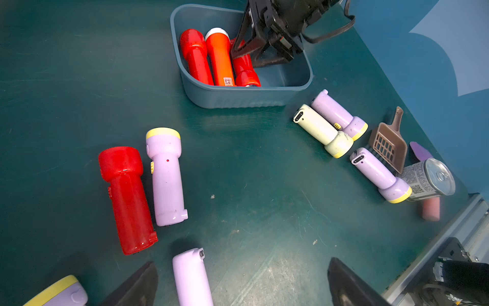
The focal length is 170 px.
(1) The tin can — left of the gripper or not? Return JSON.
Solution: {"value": false}
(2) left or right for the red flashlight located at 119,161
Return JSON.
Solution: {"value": "left"}
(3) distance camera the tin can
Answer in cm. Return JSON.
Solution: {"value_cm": 32.1}
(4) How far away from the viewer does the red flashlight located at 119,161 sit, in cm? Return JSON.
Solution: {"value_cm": 19.9}
